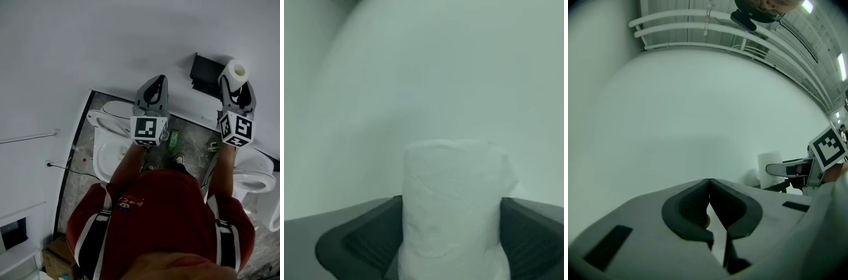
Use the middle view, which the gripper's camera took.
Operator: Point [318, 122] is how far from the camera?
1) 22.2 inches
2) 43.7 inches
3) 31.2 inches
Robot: 1
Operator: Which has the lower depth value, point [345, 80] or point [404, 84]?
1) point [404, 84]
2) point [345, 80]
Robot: 1
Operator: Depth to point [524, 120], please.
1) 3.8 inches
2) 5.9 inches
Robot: 2
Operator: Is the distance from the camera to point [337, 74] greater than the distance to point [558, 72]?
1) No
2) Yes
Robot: 2
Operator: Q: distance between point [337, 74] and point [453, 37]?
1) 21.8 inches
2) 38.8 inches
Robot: 1
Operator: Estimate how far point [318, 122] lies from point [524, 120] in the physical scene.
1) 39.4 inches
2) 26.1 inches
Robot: 2
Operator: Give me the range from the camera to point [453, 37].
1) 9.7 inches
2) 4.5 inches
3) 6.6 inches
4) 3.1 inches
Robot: 1
